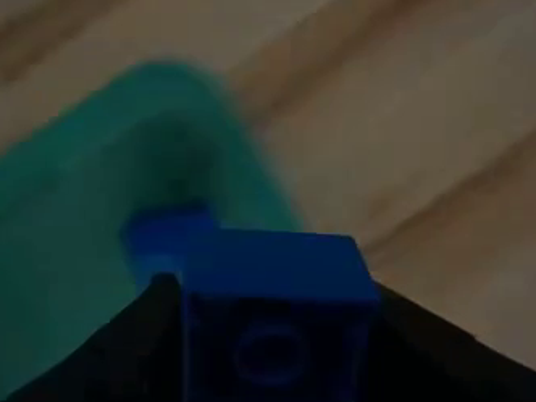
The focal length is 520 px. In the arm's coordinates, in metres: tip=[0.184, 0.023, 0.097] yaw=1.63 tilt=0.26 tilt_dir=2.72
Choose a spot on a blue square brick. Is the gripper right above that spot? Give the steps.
Blue square brick: at (273, 325)
Spot straight below the gripper: (265, 296)
Offset right in the picture ≈ -0.005 m
Offset up in the picture ≈ 0.003 m
Picture right, in the arm's axes = (cos(yaw), sin(yaw)) = (cos(1.63), sin(1.63)) = (-0.059, 0.998)
Picture up, in the arm's axes = (-sin(yaw), cos(yaw)) = (-0.998, -0.059)
Move = offset right × picture right + offset up × picture up = -0.005 × (-0.059, 0.998) + 0.003 × (-0.998, -0.059) = (-0.003, -0.005) m
Goal = tip + move = (0.184, 0.023) + (-0.003, -0.005) = (0.181, 0.018) m
Distance to move = √((-0.003)² + (-0.005)²) = 0.006 m
Lined up (within 0.02 m)? 0.006 < 0.02, so yes
